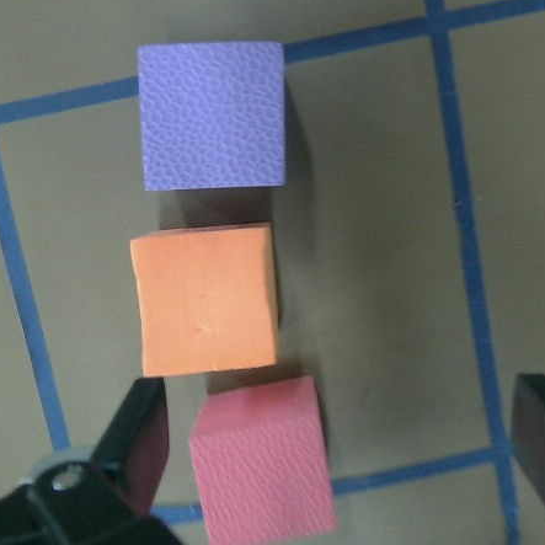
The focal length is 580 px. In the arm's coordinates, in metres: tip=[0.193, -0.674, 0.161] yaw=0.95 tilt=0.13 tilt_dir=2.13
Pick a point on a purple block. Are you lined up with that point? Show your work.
Purple block: at (212, 96)
Going straight down, the gripper lands at: (311, 296)
Gap right in the picture ≈ -0.044 m
Gap up in the picture ≈ 0.095 m
Picture right, in the arm's axes = (cos(yaw), sin(yaw)) = (cos(0.95), sin(0.95)) = (0.582, 0.813)
Picture up, in the arm's axes = (-sin(yaw), cos(yaw)) = (-0.813, 0.582)
Move = gap right × picture right + gap up × picture up = -0.044 × (0.582, 0.813) + 0.095 × (-0.813, 0.582) = (-0.103, 0.020) m
New position = tip + move = (0.193, -0.674) + (-0.103, 0.020) = (0.090, -0.654) m
Length of the move = √((-0.103)² + 0.020²) = 0.105 m
Lined up (within 0.02 m)? 0.105 ≥ 0.02, so no
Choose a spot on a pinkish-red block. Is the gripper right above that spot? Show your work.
Pinkish-red block: at (256, 441)
Going straight down, the gripper lands at: (311, 296)
Gap right in the picture ≈ -0.029 m
Gap up in the picture ≈ -0.056 m
Picture right, in the arm's axes = (cos(yaw), sin(yaw)) = (cos(0.95), sin(0.95)) = (0.582, 0.813)
Picture up, in the arm's axes = (-sin(yaw), cos(yaw)) = (-0.813, 0.582)
Move = gap right × picture right + gap up × picture up = -0.029 × (0.582, 0.813) + (-0.056) × (-0.813, 0.582) = (0.029, -0.056) m
New position = tip + move = (0.193, -0.674) + (0.029, -0.056) = (0.222, -0.730) m
Length of the move = √(0.029² + (-0.056)²) = 0.063 m
Lined up (within 0.02 m)? 0.063 ≥ 0.02, so no
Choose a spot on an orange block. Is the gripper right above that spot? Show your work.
Orange block: at (207, 298)
Going straight down, the gripper lands at: (311, 296)
Gap right in the picture ≈ -0.048 m
Gap up in the picture ≈ 0.011 m
Picture right, in the arm's axes = (cos(yaw), sin(yaw)) = (cos(0.95), sin(0.95)) = (0.582, 0.813)
Picture up, in the arm's axes = (-sin(yaw), cos(yaw)) = (-0.813, 0.582)
Move = gap right × picture right + gap up × picture up = -0.048 × (0.582, 0.813) + 0.011 × (-0.813, 0.582) = (-0.037, -0.033) m
New position = tip + move = (0.193, -0.674) + (-0.037, -0.033) = (0.156, -0.707) m
Length of the move = √((-0.037)² + (-0.033)²) = 0.050 m
Lined up (within 0.02 m)? 0.050 ≥ 0.02, so no
